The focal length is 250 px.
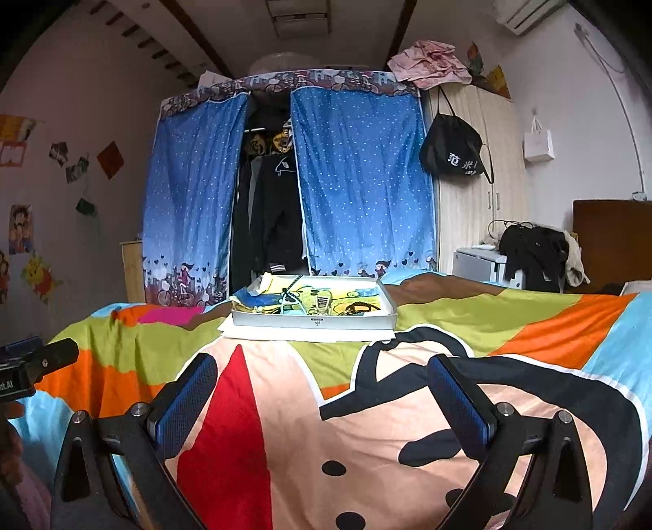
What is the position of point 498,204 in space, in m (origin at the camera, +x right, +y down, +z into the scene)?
(1.030, -0.464, 1.141)

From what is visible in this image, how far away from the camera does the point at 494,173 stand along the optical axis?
1.103 metres

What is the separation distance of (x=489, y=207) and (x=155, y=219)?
76.34 inches

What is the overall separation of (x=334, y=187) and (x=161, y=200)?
1.010 m

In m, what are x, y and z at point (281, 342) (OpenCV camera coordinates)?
(-0.078, 0.113, 0.471)

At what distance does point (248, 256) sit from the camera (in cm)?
125.4

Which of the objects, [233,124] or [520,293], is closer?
[520,293]

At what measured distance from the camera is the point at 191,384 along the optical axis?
81 mm

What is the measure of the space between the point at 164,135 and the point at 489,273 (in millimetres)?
1884

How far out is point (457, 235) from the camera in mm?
1216

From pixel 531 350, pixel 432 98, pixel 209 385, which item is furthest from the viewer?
pixel 432 98

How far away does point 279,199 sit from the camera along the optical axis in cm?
121.6

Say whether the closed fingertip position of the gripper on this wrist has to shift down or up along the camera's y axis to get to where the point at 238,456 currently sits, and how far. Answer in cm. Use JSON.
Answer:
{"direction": "down", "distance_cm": 20.1}

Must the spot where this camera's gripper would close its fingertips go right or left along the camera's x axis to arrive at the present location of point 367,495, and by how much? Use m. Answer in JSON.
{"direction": "right", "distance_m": 0.048}

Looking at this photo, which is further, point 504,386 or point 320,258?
point 320,258

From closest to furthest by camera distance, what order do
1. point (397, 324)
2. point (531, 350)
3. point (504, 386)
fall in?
point (504, 386), point (531, 350), point (397, 324)

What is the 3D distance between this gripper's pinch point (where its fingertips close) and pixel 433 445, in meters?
0.287

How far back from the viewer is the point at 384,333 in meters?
0.493

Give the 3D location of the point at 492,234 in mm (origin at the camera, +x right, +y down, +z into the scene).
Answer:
(937, -273, 1123)

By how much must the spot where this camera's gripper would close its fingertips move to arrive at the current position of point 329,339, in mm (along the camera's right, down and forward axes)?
(13, 71, 352)

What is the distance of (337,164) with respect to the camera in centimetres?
115.4

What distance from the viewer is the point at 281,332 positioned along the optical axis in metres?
0.497

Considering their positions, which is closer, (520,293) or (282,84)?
(520,293)

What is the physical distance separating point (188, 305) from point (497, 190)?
6.336ft

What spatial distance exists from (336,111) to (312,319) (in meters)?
1.149

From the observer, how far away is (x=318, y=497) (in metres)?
0.197

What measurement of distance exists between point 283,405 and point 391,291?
0.442 metres
